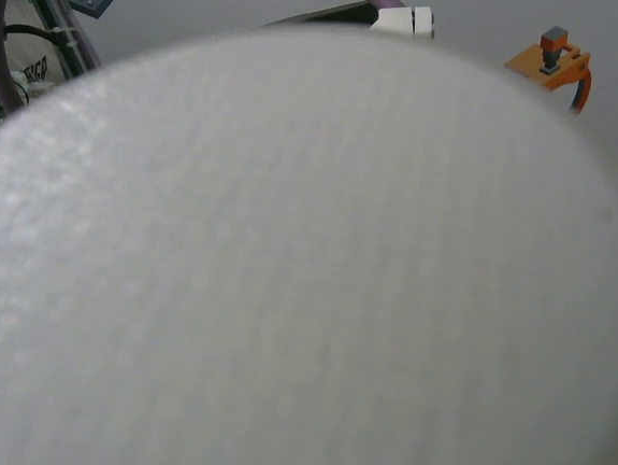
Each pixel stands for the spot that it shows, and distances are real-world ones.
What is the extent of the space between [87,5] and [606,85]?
735 millimetres

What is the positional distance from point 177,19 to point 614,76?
62.0 cm

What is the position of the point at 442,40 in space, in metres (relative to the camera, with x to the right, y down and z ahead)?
(0.182, -0.262, 0.573)

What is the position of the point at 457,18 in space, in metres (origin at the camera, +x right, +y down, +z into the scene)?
(0.197, -0.283, 0.557)

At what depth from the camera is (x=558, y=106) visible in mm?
605

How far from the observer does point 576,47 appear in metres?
0.562

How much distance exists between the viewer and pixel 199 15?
60.0cm

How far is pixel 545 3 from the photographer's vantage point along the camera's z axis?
537mm

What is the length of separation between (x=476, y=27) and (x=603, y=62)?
0.612ft

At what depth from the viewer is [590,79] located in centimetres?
58.3

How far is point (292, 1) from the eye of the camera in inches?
22.79

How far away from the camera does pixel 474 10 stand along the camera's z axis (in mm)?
549

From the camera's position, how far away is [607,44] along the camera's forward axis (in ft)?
1.825

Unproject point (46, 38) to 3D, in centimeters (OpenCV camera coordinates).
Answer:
(-35.9, -26.6, 59.3)

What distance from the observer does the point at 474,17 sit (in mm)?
554
